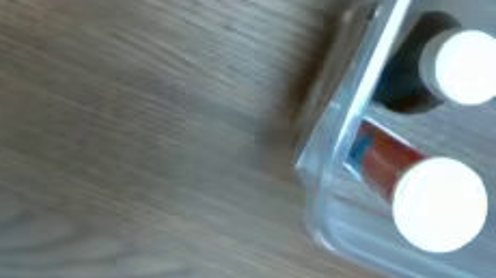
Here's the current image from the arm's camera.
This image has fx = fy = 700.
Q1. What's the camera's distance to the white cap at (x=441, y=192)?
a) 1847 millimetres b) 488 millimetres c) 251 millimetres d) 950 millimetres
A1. c)

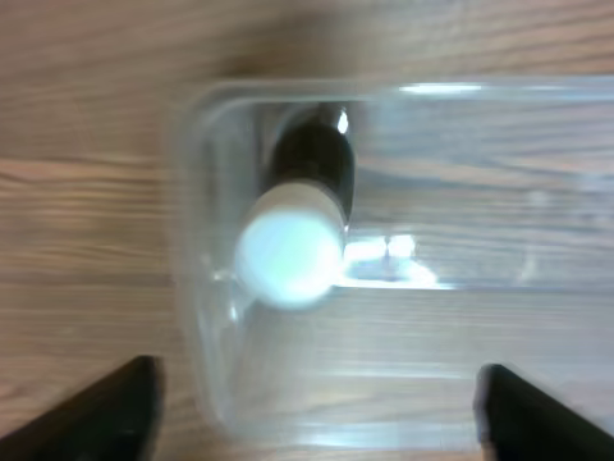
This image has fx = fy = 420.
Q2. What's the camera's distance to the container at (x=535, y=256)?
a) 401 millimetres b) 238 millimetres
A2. b)

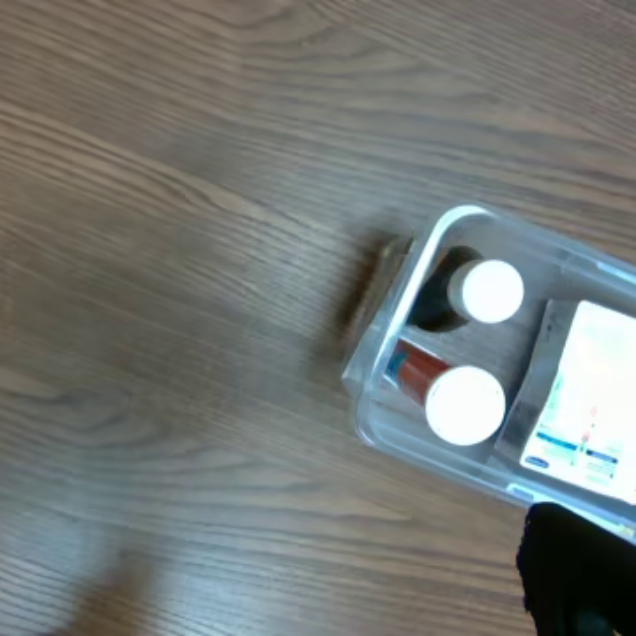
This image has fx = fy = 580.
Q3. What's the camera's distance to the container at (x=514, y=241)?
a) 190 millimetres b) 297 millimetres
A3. b)

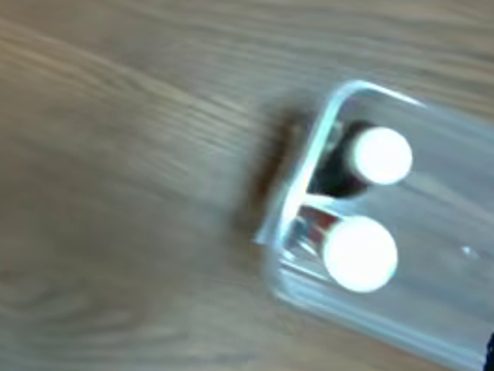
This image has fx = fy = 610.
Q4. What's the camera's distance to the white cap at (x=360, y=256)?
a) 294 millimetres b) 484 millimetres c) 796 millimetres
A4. a)

